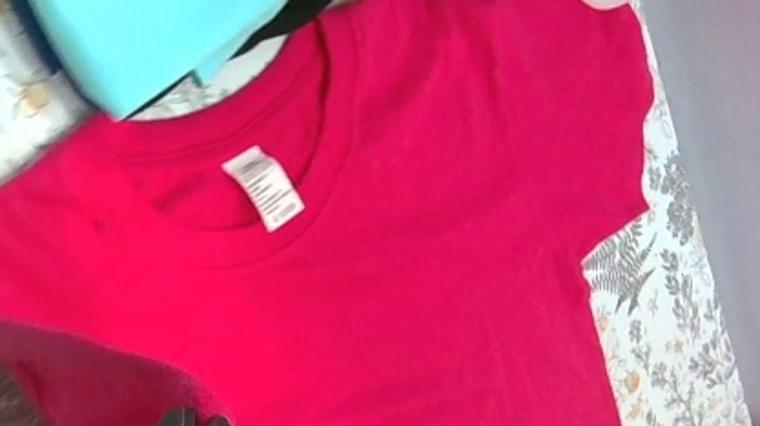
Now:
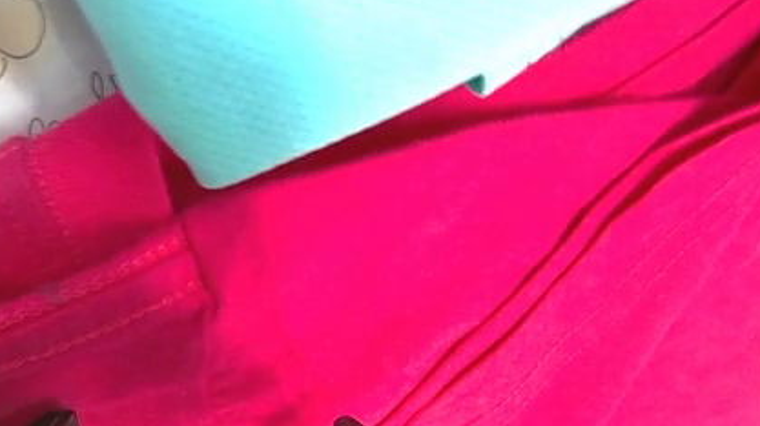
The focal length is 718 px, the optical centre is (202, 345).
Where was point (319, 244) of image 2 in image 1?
[167, 169]
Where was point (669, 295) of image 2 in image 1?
[341, 189]
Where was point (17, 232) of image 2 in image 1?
[50, 168]
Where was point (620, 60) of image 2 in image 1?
[266, 86]
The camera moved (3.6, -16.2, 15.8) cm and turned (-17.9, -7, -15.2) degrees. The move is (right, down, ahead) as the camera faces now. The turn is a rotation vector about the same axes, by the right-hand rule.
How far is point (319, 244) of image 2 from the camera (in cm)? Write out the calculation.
Same point in image 1: (167, 169)
Lens distortion: small
Corrected for the turn = (167, 169) rotated by (17.9, 7, 15.2) degrees = (343, -88)
Disparity in y = -88 - 244 = -332 px
Pixels from centre = -88 - 345 = -433 px
Depth = (focal length · move down - pixels from centre · move ahead) / disparity = (718 · (-16.2) - (-433) · 15.8) / (-332) = (-11631.6 - (-6841.4)) / (-332) = -4790.2 / (-332) = 14.4 cm
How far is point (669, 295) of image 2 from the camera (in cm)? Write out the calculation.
Same point in image 1: (341, 189)
Lens distortion: small
Corrected for the turn = (341, 189) rotated by (17.9, 7, 15.2) degrees = (533, -16)
Disparity in y = -16 - 295 = -311 px
Pixels from centre = -16 - 345 = -361 px
Depth = (focal length · move down - pixels from centre · move ahead) / disparity = (718 · (-16.2) - (-361) · 15.8) / (-311) = (-11631.6 - (-5703.8)) / (-311) = -5927.8 / (-311) = 19.1 cm
